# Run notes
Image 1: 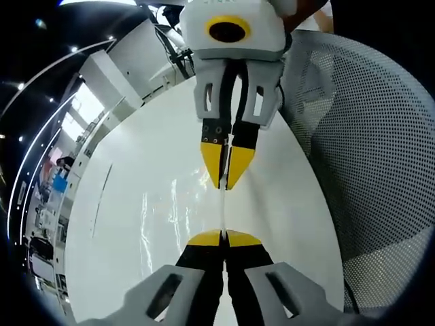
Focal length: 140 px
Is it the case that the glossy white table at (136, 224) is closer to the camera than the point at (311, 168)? No.
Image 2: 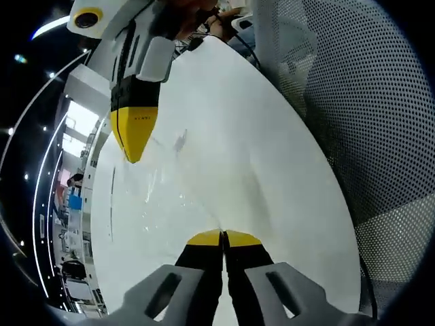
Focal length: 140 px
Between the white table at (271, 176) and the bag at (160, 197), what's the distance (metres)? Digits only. 0.200
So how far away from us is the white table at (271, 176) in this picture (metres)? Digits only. 0.157
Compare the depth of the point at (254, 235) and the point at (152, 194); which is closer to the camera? point at (254, 235)
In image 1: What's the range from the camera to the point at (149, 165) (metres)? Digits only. 0.326
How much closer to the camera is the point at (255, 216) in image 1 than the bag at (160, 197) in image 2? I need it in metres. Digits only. 0.076
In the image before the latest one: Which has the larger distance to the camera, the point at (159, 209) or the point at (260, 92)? point at (159, 209)
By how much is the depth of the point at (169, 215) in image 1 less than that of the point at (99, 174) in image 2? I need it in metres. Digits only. 0.451
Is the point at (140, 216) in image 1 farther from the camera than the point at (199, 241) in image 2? Yes.
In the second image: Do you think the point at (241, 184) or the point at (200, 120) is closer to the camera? point at (241, 184)
